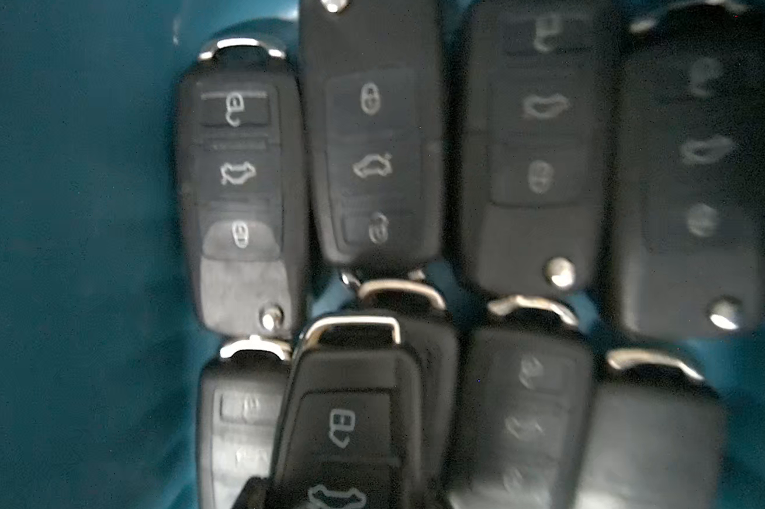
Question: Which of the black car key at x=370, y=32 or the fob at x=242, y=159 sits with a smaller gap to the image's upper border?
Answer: the black car key

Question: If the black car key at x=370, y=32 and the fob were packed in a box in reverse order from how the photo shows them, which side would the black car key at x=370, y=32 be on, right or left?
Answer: left

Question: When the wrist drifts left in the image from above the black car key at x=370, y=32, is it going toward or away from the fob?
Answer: toward

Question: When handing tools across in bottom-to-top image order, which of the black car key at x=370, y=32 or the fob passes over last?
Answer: the black car key

